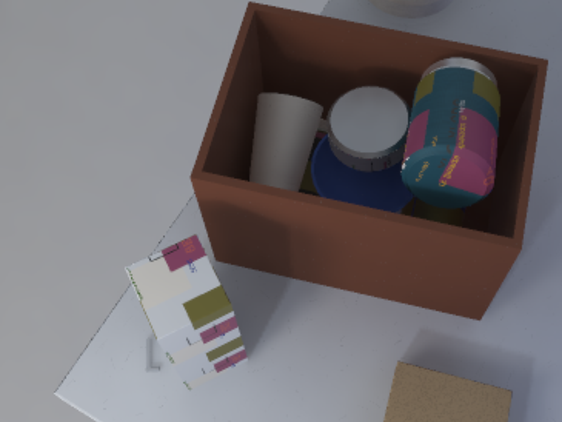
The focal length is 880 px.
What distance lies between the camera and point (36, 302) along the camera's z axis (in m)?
1.80

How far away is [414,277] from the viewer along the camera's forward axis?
2.918ft

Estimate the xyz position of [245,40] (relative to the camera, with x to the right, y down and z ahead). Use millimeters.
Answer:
(-35, -167, 858)

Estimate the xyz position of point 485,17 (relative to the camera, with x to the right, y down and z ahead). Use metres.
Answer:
(0.265, -0.250, 1.116)

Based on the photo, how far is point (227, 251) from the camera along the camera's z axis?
961 mm

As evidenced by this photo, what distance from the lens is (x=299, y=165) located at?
910 mm

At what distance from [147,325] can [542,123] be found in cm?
52.2

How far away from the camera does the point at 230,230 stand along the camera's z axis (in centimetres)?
89.7

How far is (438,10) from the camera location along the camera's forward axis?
1.11 metres

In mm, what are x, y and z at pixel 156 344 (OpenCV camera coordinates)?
(-134, 143, 966)

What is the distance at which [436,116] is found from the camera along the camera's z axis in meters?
0.79

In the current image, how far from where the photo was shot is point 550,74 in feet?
3.54

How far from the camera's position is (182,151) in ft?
6.31
